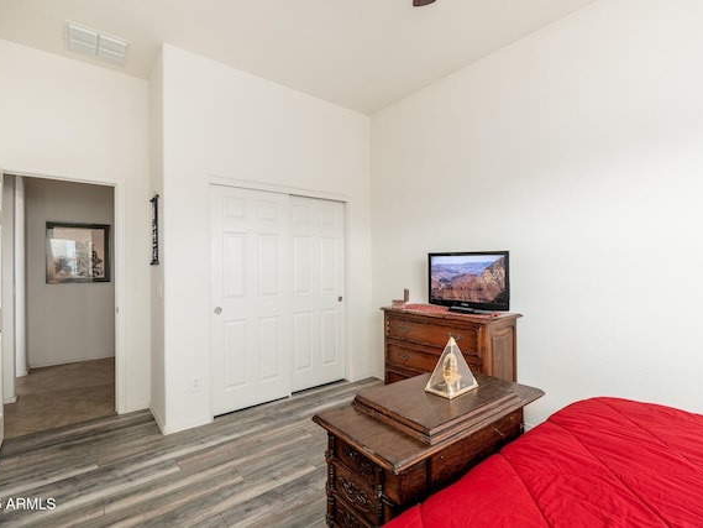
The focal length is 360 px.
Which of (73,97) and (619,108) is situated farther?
(73,97)

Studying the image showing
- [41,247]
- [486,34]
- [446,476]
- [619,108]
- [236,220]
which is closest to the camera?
[446,476]

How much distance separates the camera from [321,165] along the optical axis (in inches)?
152

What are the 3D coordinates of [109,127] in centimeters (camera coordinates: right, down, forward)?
(-217, -122, 326)

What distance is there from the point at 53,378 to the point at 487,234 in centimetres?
510

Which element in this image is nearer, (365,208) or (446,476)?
(446,476)

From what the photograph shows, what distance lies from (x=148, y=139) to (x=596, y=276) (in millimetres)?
3931

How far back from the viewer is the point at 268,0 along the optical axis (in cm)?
240

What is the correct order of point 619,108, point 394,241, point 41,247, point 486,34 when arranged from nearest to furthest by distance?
point 619,108 < point 486,34 < point 394,241 < point 41,247

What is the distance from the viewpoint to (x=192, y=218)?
9.96ft

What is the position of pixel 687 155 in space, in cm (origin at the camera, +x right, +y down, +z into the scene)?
(196, -63, 202)

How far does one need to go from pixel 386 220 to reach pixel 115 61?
2.87m

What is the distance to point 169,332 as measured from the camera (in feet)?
9.56

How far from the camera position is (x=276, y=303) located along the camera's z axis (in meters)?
3.55

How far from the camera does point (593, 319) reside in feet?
7.87

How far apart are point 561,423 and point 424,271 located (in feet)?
7.42

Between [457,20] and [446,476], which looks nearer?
[446,476]

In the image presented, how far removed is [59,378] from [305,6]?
477cm

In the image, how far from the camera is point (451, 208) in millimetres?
3324

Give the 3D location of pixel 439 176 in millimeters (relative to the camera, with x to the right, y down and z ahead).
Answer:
(857, -855, 3440)

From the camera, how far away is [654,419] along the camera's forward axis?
53.4 inches

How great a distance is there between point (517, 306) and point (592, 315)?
1.75 ft

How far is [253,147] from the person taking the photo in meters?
3.38
